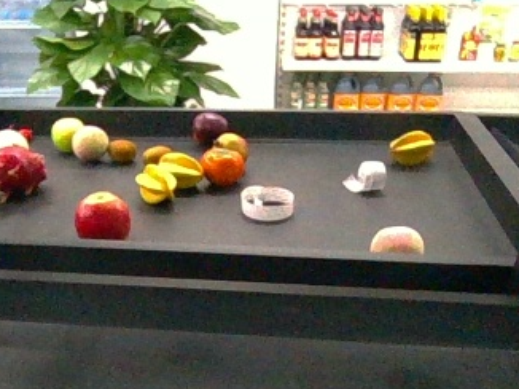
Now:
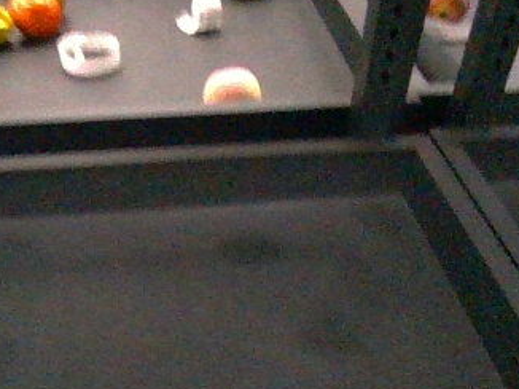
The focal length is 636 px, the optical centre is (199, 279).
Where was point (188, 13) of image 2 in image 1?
[354, 176]
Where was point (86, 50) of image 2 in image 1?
[264, 199]
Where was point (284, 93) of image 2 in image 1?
[446, 250]
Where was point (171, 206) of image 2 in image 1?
[340, 337]
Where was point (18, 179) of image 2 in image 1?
[211, 298]
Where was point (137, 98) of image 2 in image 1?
[308, 243]
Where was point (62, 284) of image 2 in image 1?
out of view
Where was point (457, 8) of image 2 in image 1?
out of view
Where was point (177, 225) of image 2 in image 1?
[345, 355]
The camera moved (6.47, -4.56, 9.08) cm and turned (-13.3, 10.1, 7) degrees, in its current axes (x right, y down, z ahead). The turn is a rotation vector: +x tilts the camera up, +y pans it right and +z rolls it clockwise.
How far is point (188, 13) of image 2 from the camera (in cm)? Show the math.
In image 1: (354, 176)
Lens distortion: small
Corrected for the turn = (354, 176) rotated by (13.3, -10.1, -7) degrees = (222, 8)
Disparity in x = 222 - 188 = 34 px
Pixels from centre = 222 - 199 = 23 px
Depth = (focal length × move right - pixels from centre × move ahead) / disparity = (636 × 6.47 - 23 × 9.08) / 34 = (4114.92 - 208.84) / 34 = 3906.08 / 34 = 114.9 cm
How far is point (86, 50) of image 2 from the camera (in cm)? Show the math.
In image 1: (264, 199)
Lens distortion: small
Corrected for the turn = (264, 199) rotated by (13.3, -10.1, -7) degrees = (132, 41)
Disparity in x = 132 - 86 = 46 px
Pixels from centre = 132 - 199 = -67 px
Depth = (focal length × move right - pixels from centre × move ahead) / disparity = (636 × 6.47 - (-67) × 9.08) / 46 = (4114.92 - (-608.36)) / 46 = 4723.28 / 46 = 102.7 cm
